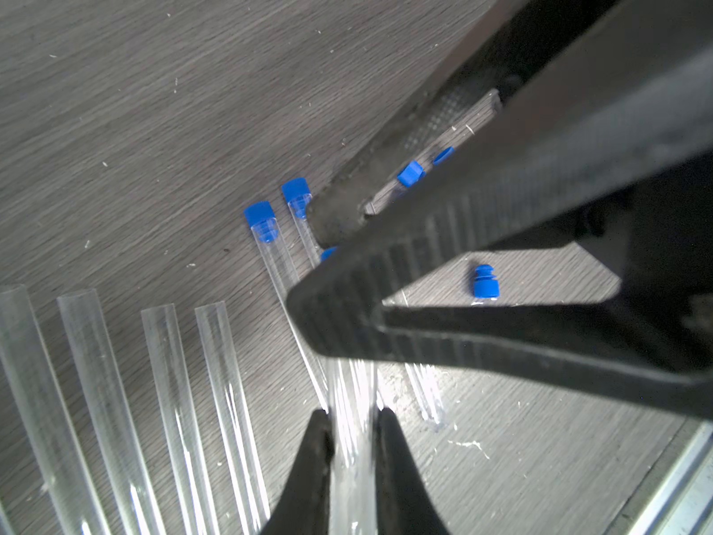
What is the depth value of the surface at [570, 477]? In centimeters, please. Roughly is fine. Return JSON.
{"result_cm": 22}
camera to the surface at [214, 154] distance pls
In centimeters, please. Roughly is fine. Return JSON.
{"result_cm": 17}
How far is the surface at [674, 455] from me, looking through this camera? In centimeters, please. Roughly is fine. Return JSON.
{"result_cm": 25}
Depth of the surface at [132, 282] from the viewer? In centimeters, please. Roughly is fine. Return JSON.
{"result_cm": 16}
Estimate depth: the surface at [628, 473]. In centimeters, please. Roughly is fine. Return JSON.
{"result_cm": 24}
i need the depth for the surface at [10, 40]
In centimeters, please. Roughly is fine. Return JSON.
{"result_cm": 15}
